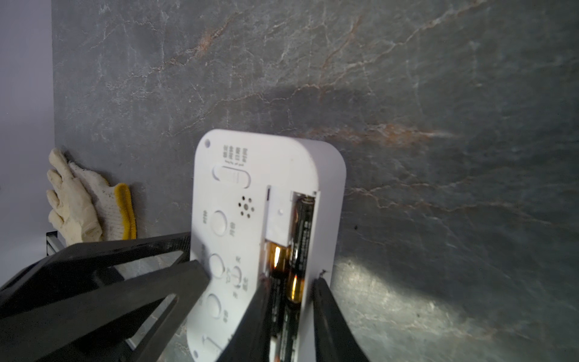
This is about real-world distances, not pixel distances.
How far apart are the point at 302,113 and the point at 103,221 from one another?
0.976ft

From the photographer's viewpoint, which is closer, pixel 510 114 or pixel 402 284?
pixel 510 114

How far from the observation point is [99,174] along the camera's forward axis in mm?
275

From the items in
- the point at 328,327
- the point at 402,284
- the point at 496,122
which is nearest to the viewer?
the point at 328,327

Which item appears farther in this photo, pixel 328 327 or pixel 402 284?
pixel 402 284

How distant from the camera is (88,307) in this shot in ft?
0.285

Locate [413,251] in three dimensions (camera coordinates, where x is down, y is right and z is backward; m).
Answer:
(0.036, 0.063, -0.105)

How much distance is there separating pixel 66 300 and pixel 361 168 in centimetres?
15.0

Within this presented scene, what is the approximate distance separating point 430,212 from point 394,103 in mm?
54

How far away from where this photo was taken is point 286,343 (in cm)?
9.2

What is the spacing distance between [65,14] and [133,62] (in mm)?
227

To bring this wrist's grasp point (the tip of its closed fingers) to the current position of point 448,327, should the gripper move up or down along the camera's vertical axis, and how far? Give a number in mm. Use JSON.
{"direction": "down", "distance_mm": 19}

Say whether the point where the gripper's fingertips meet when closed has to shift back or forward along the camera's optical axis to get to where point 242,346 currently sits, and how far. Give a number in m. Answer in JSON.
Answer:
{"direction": "back", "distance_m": 0.036}

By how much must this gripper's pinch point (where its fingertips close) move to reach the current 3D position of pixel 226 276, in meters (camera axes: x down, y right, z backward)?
(-0.002, -0.034, -0.010)

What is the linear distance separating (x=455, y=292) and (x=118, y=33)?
0.378m

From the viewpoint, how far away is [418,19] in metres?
0.098

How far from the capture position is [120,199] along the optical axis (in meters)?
0.235

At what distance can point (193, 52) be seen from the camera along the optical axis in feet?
0.579

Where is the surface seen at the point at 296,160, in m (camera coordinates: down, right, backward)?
(-0.006, 0.003, -0.083)

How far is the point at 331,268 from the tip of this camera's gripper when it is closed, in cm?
2.9

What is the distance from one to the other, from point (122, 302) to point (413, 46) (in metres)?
0.179

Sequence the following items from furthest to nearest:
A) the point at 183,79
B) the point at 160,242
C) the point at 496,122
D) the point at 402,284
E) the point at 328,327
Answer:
the point at 183,79 → the point at 160,242 → the point at 402,284 → the point at 496,122 → the point at 328,327

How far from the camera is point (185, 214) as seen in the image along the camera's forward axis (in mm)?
197

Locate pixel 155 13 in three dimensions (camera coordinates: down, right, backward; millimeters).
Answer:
(-149, -134, -200)

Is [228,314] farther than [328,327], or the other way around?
[228,314]

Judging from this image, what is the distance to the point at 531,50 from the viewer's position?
8.1 centimetres

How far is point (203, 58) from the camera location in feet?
0.561
